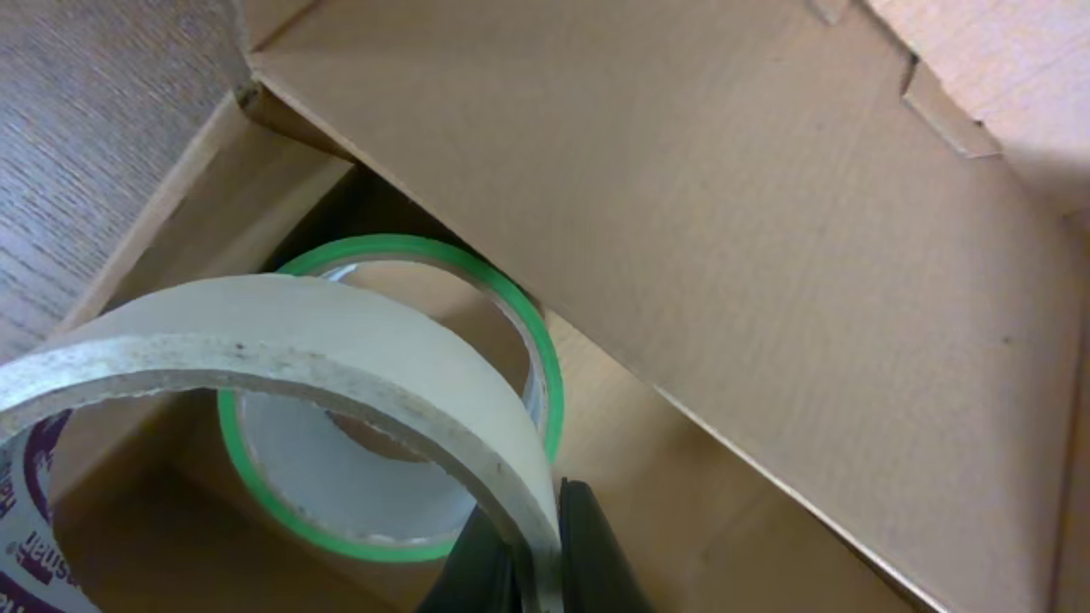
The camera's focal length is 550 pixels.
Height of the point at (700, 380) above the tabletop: 94 mm
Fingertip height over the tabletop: 100 mm
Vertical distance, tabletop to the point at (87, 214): 0 mm
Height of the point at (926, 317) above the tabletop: 66 mm
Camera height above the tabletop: 190 mm
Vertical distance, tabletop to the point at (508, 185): 94 mm
